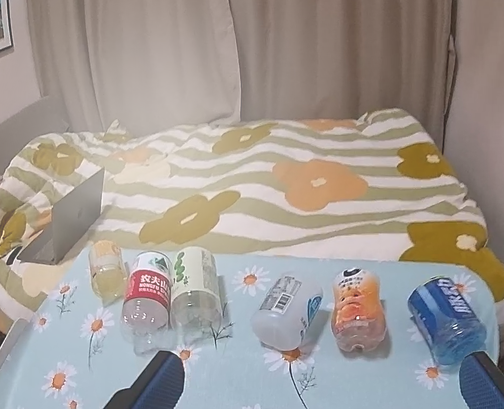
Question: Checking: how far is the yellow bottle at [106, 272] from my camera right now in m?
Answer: 0.444 m.

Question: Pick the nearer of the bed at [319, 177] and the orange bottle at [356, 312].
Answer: The orange bottle.

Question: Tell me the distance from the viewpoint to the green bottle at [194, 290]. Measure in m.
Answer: 0.368 m.

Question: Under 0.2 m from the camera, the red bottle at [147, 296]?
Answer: No.

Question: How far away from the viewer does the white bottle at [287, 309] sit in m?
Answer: 0.327 m.

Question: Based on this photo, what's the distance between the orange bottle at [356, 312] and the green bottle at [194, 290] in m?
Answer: 0.186 m.

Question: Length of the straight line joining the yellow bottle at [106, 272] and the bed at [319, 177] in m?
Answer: 0.738 m.

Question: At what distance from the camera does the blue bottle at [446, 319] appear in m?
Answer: 0.277 m.

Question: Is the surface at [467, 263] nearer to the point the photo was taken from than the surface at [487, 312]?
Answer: No.

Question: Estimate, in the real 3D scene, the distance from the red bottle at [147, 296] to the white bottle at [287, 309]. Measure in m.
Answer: 0.174 m.

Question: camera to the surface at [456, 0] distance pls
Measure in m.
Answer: 1.048 m.

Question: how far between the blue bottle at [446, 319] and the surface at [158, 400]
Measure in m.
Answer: 0.306 m.

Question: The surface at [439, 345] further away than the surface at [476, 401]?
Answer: Yes.

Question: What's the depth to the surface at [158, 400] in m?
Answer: 0.085 m.

